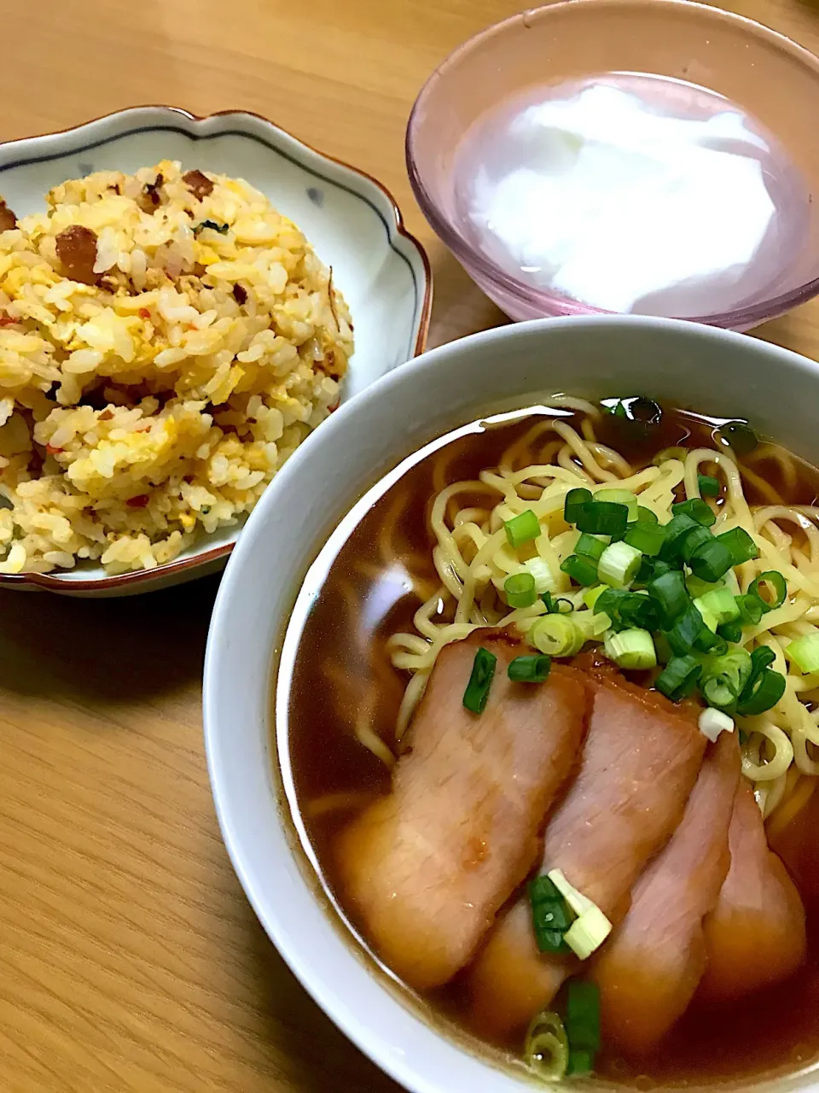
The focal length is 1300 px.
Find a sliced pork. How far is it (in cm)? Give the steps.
Position in the image: (594, 838)
Edge pixels: (490, 1031), (666, 701)
Span in the image = sqrt((666 - 490)**2 + (1031 - 701)**2) = 374 px
Real span ~ 8.2 cm
Distance from the camera = focal length * real span / span in the image = 1300 * 8.2 / 374 = 28.5 cm
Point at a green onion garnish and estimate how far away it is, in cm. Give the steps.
Position in the image: (582, 1025)
Edge pixels: (582, 1072), (583, 979)
Span in the image = sqrt((583 - 582)**2 + (1072 - 979)**2) = 93 px
Real span ~ 2.0 cm
Distance from the camera = focal length * real span / span in the image = 1300 * 2.0 / 93 = 28.0 cm
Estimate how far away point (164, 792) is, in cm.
34.0
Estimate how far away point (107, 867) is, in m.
0.330
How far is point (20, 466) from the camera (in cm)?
36.7
